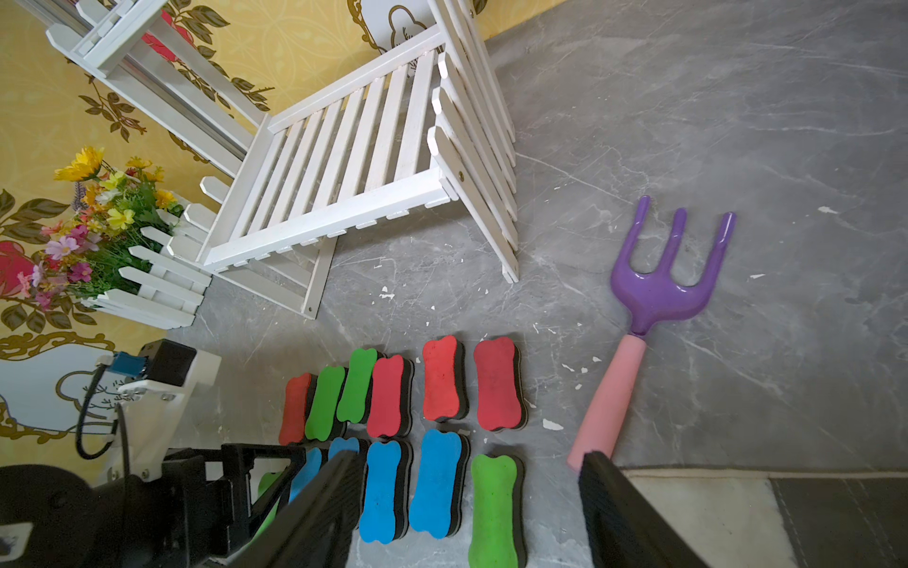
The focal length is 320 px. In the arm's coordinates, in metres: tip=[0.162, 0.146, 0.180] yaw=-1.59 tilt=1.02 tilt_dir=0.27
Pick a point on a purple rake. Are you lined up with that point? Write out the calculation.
Purple rake: pixel (657, 300)
Spot straight below the gripper: (564, 469)
Offset right in the image: about 0.087 m
Offset up in the image: about 0.109 m
Image right, in the arm's axes = (cos(yaw), sin(yaw)) = (cos(-1.59), sin(-1.59)) = (-0.019, -1.000)
Image up, in the arm's axes = (-sin(yaw), cos(yaw)) = (1.000, -0.019)
Move = offset right * image right + offset up * image up = 0.087 * (-0.019, -1.000) + 0.109 * (1.000, -0.019) = (0.107, -0.089) m
Goal = tip + move = (0.162, 0.146) + (0.107, -0.089) = (0.269, 0.057) m
Distance to move = sqrt(0.107^2 + (-0.089)^2) = 0.139 m
Lined up (within 0.02 m)? 0.139 >= 0.02, so no
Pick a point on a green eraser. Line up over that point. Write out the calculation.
Green eraser: pixel (354, 399)
Spot straight below the gripper: (564, 469)
Offset right in the image: about -0.192 m
Offset up in the image: about 0.056 m
Image right, in the arm's axes = (cos(yaw), sin(yaw)) = (cos(-1.59), sin(-1.59)) = (-0.019, -1.000)
Image up, in the arm's axes = (-sin(yaw), cos(yaw)) = (1.000, -0.019)
Move = offset right * image right + offset up * image up = -0.192 * (-0.019, -1.000) + 0.056 * (1.000, -0.019) = (0.060, 0.191) m
Goal = tip + move = (0.162, 0.146) + (0.060, 0.191) = (0.222, 0.337) m
Distance to move = sqrt(0.060^2 + 0.191^2) = 0.200 m
Lined up already (within 0.02 m)? 0.200 >= 0.02, so no
